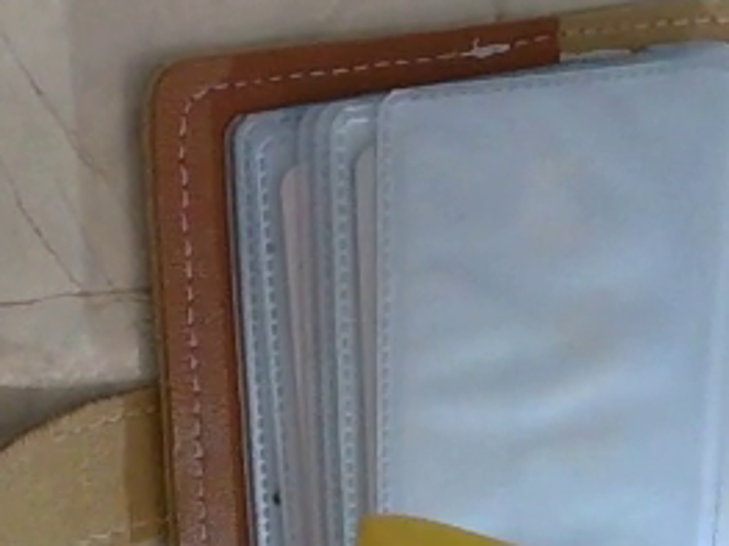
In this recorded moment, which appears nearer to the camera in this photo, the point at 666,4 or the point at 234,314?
the point at 234,314

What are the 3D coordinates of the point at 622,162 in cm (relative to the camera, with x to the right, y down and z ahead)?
(3.3, -1.5, 15.0)

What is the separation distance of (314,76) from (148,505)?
59 millimetres

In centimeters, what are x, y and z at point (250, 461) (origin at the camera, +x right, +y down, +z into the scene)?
(-1.5, 2.4, 14.1)

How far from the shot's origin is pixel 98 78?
0.401 feet

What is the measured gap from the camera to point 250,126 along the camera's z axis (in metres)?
0.13

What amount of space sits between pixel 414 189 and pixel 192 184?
0.089 ft

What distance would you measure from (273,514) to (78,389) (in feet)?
0.10

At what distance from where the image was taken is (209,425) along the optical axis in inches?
5.43

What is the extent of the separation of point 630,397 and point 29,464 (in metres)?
0.08

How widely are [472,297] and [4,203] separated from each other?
60 millimetres

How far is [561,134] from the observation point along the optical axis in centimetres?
14.4

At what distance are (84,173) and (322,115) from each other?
0.03 meters

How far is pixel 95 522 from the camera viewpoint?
0.14m

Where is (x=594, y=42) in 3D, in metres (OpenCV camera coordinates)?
(0.030, -0.031, 0.153)

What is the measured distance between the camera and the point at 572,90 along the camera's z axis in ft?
0.47

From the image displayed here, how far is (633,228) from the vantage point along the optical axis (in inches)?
6.06

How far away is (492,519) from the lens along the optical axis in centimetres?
15.8

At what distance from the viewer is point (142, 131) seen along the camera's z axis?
0.12m
